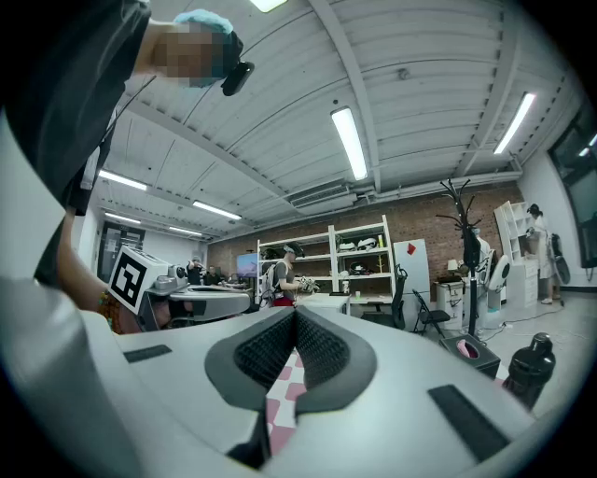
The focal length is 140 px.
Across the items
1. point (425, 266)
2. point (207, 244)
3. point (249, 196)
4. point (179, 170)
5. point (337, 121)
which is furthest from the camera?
point (207, 244)

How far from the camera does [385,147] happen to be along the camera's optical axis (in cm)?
165.7

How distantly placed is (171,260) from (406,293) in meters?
6.507

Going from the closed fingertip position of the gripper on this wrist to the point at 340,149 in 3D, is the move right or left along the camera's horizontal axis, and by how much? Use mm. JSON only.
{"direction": "right", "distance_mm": 595}

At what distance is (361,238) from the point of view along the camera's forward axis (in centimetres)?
264.7

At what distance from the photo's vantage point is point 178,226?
3668 millimetres

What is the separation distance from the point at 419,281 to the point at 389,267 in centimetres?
66.6

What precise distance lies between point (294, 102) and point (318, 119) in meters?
0.348

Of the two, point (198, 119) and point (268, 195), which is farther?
point (268, 195)

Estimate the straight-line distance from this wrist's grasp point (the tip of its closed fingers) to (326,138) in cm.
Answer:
200.5

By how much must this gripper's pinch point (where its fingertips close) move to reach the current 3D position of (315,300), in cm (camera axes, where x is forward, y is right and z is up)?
(158.2, 22.8, -80.6)

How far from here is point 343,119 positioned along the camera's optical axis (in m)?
1.035

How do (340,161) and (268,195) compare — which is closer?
(340,161)

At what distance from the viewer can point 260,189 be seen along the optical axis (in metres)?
2.666

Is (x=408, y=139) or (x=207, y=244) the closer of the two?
(x=408, y=139)

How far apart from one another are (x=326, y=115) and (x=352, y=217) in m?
2.036

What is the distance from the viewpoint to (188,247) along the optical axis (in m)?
4.575

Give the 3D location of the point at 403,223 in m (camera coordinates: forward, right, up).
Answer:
(2.302, 1.984, 0.174)

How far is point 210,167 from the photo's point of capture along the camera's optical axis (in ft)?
6.266

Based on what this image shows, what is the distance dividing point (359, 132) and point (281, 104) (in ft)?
3.298

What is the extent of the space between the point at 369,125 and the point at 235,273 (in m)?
5.006

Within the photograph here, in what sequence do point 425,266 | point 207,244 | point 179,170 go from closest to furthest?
point 425,266
point 179,170
point 207,244

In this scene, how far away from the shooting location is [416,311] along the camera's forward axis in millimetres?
1506

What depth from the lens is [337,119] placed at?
1042 millimetres

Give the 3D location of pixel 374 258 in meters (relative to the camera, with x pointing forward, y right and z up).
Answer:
(2.432, 1.426, -0.475)

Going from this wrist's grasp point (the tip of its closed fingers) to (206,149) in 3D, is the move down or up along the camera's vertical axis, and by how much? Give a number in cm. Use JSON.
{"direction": "up", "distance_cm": 110.2}

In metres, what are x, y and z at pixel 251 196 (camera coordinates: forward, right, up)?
(2.864, -0.999, 0.772)
